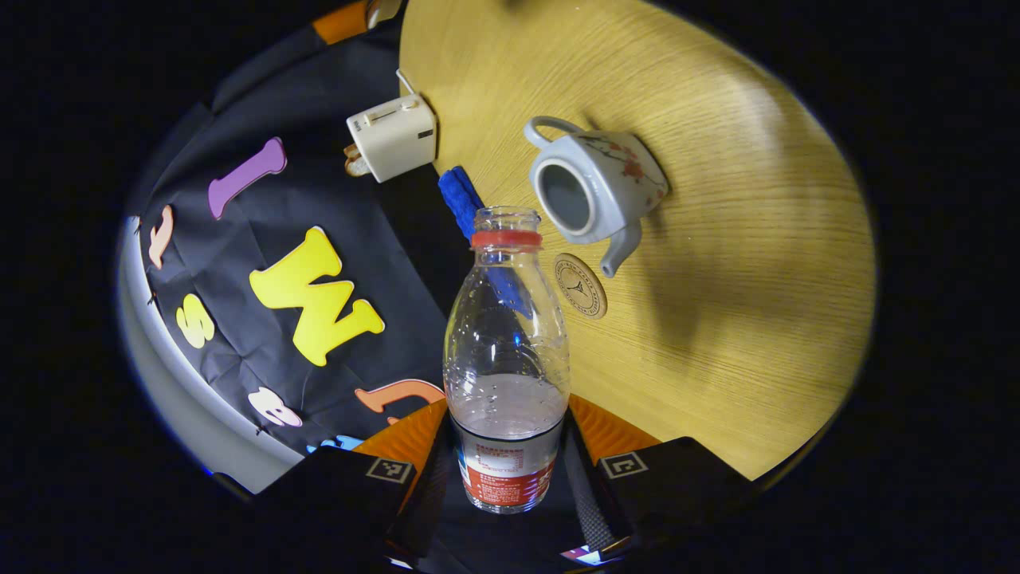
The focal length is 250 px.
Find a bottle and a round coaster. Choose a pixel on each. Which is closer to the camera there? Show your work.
Bottle: pixel (504, 349), depth ~ 9.2 cm
Round coaster: pixel (578, 284), depth ~ 30.6 cm
Comparison: 9.2 < 30.6
Closer to the camera: bottle
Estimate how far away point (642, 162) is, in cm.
9.9
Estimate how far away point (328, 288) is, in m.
0.559
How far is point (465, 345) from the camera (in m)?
0.096
